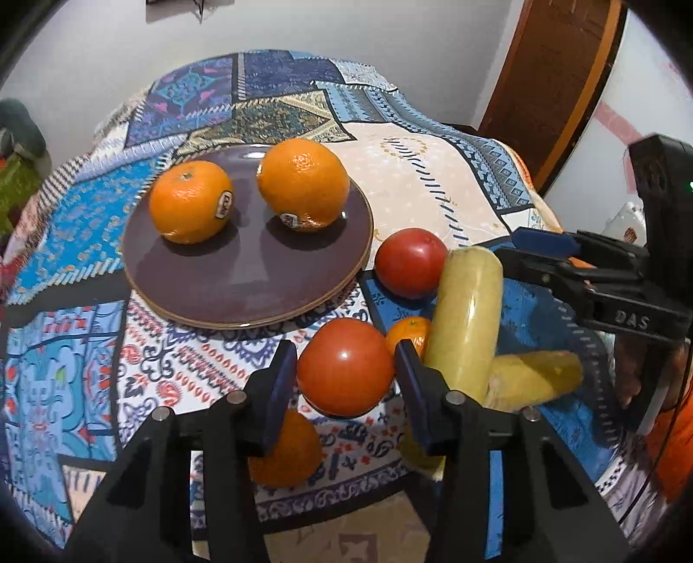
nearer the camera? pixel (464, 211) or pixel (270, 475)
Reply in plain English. pixel (270, 475)
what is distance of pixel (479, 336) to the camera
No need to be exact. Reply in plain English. Roughly 10 centimeters from the viewpoint.
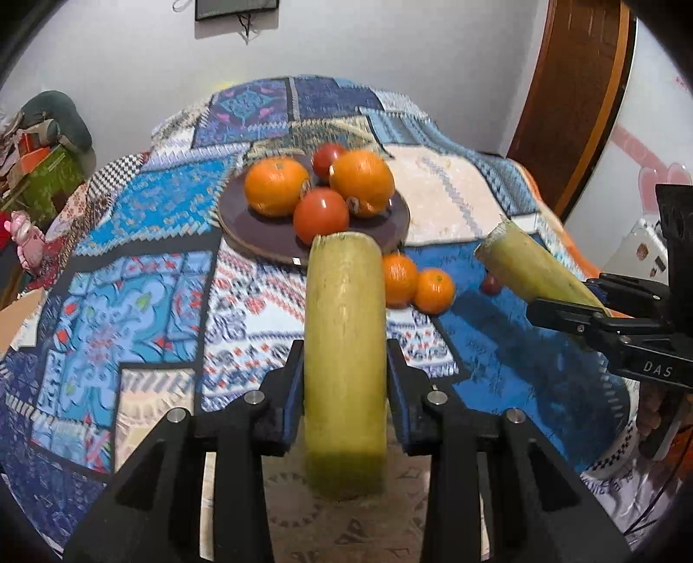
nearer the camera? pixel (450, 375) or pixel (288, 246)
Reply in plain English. pixel (450, 375)
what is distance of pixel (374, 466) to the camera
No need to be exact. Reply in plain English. Roughly 8 centimeters from the viewpoint.
